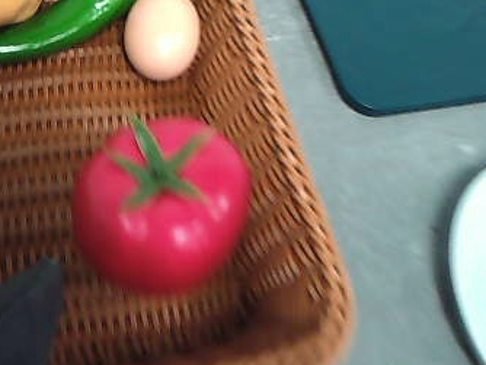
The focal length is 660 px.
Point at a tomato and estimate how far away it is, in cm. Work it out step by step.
Position in the image: (160, 199)
Edges: (73, 205), (248, 205)
Size in the image = 248 - 73 = 175 px
Physical size: about 7.8 cm
Distance = focal length * physical size / size in the image = 660 * 7.8 / 175 = 29.4 cm
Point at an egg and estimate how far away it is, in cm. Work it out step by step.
Position in the image: (163, 26)
Edges: (125, 34), (198, 34)
Size in the image = 198 - 125 = 73 px
Physical size: about 4.1 cm
Distance = focal length * physical size / size in the image = 660 * 4.1 / 73 = 37.1 cm
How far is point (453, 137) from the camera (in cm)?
44.7
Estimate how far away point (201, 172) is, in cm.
29.5
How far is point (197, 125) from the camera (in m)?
0.313
